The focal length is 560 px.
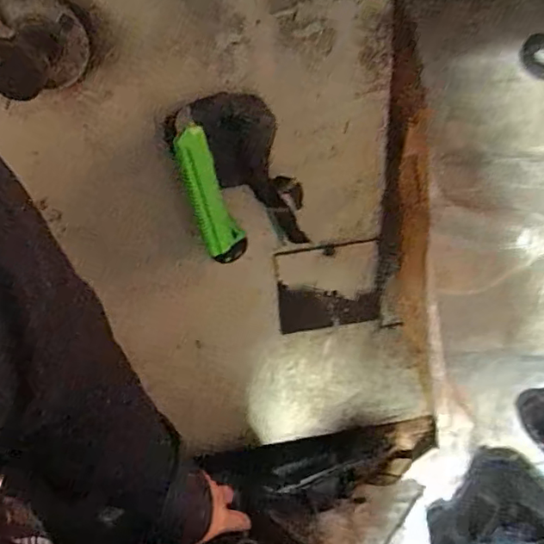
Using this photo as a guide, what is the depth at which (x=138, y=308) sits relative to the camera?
2.112 ft

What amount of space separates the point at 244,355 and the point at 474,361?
0.968 ft

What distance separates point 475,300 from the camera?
658mm

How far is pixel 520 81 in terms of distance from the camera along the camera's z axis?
796 millimetres

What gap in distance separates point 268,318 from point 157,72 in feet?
1.014

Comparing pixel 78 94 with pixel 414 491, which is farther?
pixel 414 491

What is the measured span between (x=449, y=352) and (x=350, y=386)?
13.7 centimetres

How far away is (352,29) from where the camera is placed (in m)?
0.469

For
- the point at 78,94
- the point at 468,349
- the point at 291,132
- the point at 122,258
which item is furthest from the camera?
the point at 468,349

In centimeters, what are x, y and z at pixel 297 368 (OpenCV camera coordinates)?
(3.2, 12.3, 71.8)

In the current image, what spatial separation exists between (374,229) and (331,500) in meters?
0.391

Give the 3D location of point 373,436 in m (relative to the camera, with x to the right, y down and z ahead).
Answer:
(0.147, 0.240, 0.822)

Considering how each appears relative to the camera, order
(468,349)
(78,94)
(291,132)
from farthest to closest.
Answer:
(468,349)
(291,132)
(78,94)

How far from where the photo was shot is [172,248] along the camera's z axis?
59.0cm

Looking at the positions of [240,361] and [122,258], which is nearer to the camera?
[122,258]

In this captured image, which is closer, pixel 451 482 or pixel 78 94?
pixel 78 94

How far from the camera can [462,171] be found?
0.728 m

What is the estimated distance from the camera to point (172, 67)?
18.62 inches

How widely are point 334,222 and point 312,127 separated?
0.113 metres

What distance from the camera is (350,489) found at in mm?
773

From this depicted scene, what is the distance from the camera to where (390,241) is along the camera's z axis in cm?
61.5

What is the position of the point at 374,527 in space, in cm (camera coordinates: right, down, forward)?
(13.4, 33.4, 74.4)

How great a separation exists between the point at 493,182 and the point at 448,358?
0.232 m
